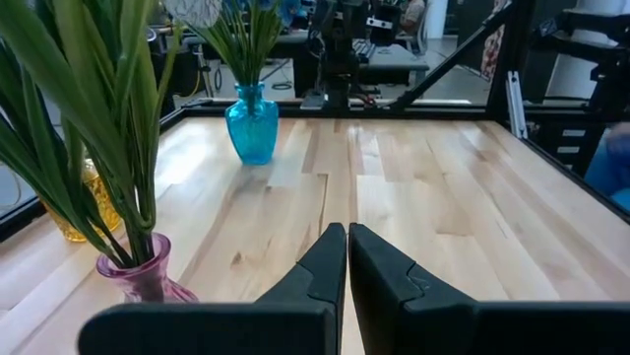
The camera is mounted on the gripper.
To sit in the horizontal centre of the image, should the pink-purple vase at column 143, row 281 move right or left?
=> right
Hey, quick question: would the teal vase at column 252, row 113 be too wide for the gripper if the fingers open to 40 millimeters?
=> yes
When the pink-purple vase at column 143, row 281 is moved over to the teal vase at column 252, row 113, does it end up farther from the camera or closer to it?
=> farther
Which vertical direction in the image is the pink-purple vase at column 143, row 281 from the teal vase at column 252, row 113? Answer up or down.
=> down
